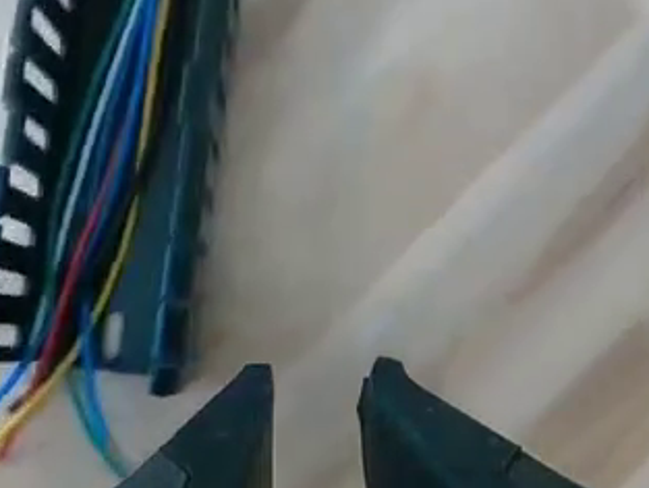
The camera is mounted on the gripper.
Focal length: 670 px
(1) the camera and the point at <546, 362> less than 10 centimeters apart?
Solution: no
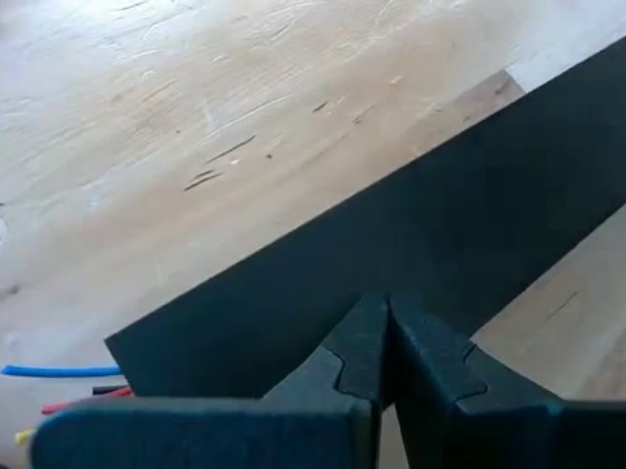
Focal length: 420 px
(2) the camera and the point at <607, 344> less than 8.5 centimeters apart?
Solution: no
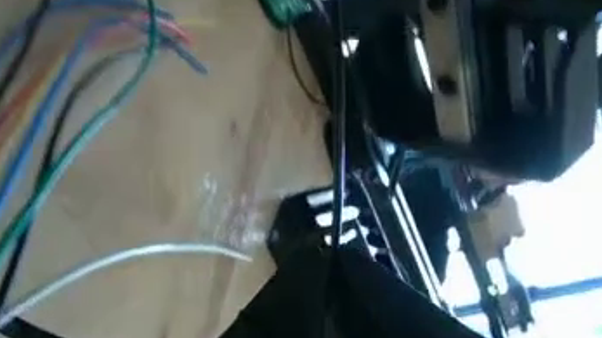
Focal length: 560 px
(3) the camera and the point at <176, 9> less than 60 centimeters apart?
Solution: yes
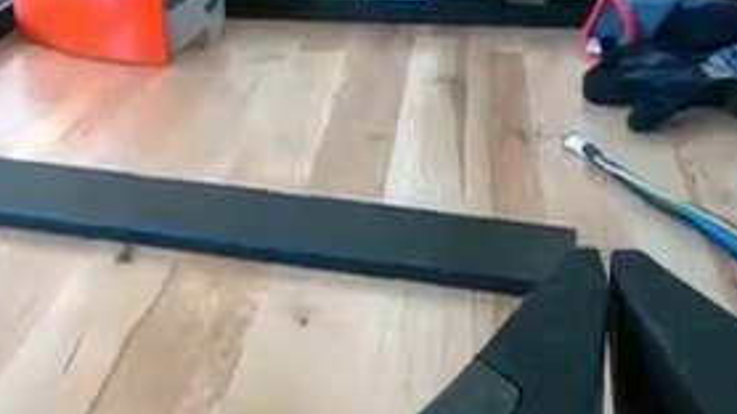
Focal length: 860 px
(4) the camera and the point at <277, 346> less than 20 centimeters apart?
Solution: no
